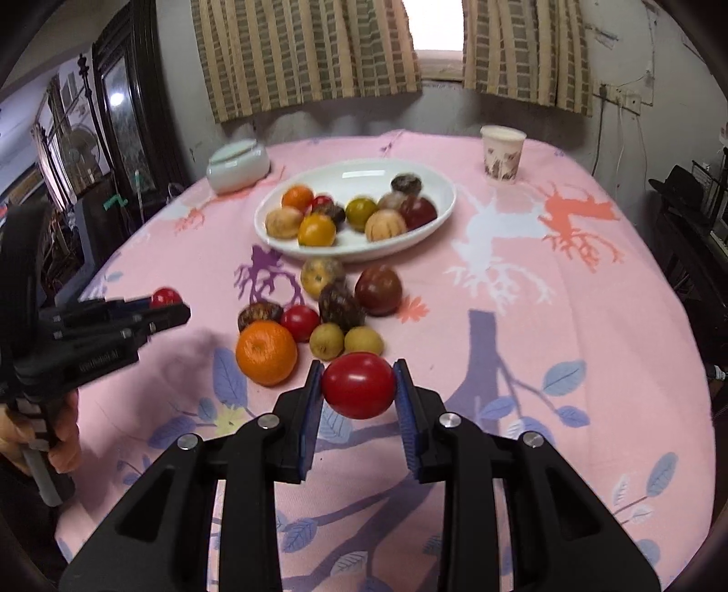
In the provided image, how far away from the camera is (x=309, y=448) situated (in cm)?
7.6

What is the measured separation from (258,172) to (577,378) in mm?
590

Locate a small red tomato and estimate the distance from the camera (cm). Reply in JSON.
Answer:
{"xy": [299, 322], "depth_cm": 21.7}

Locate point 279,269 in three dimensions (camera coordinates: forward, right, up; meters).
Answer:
(0.296, -0.089, 0.031)

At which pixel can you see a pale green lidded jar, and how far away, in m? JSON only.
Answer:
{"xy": [238, 166], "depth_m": 0.463}

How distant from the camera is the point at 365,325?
0.753 feet

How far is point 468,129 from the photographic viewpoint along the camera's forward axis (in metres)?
0.866

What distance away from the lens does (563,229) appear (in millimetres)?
269

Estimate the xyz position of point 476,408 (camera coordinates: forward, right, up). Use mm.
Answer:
(167, 79, -75)

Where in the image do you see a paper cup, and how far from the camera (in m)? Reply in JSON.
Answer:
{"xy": [502, 153], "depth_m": 0.335}

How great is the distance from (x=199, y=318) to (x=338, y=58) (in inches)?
34.99

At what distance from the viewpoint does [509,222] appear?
298mm

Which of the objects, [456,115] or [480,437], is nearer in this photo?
[480,437]

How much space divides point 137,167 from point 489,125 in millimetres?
1787

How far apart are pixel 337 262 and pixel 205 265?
0.199m

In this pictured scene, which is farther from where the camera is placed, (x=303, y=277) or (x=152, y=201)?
(x=152, y=201)

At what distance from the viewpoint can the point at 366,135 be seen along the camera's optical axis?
1.002 m

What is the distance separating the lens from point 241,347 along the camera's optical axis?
7.38 inches

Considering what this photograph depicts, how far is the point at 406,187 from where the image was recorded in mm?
357

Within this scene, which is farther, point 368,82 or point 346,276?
point 368,82

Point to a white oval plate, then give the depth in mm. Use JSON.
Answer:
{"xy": [444, 182], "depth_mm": 336}
